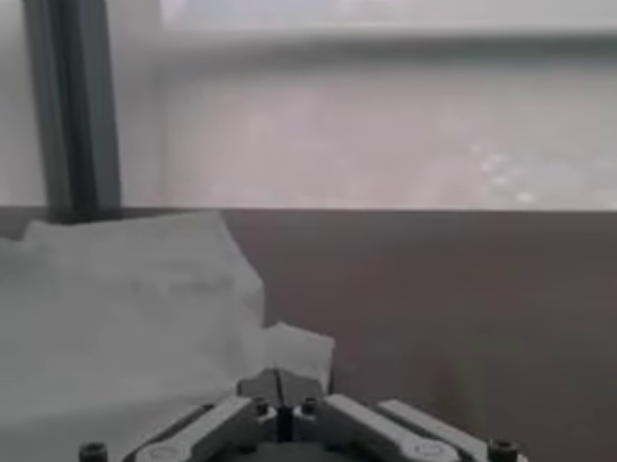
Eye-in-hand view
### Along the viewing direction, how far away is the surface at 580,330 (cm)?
41.4 centimeters.

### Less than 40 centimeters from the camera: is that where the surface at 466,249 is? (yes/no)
No.

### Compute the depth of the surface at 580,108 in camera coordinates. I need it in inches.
30.4 inches.

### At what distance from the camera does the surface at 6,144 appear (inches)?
30.1 inches.

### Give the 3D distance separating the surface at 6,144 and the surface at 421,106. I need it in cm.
52.4 centimeters.

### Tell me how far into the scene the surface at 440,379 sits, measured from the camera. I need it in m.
0.350 meters.

